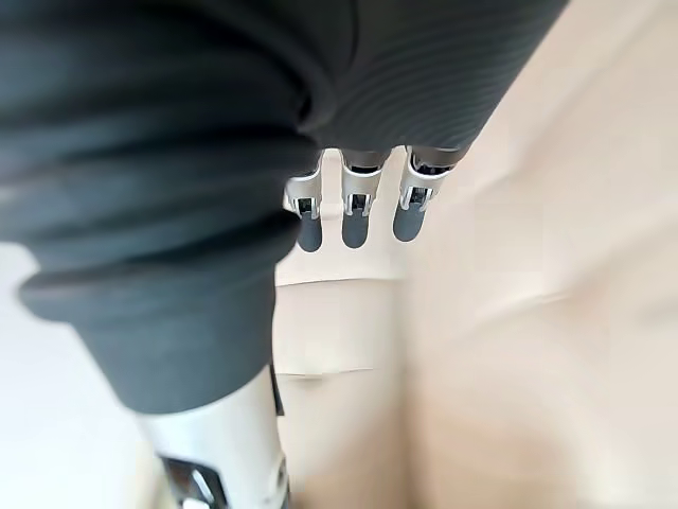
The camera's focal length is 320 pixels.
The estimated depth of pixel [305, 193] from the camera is 13.8 cm.
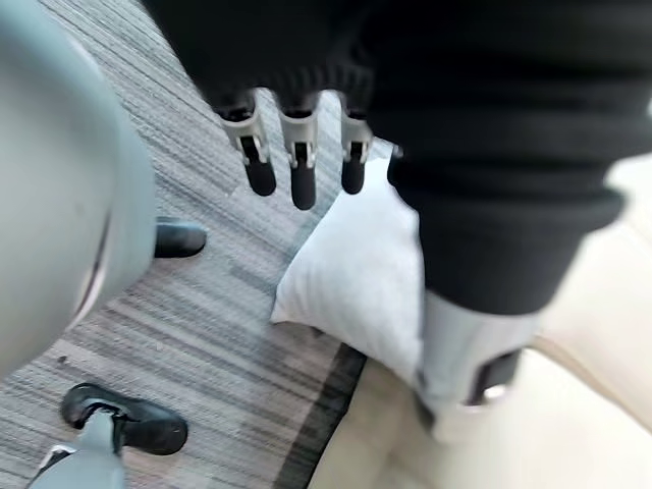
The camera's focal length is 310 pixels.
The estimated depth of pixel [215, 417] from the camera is 54.9 cm.
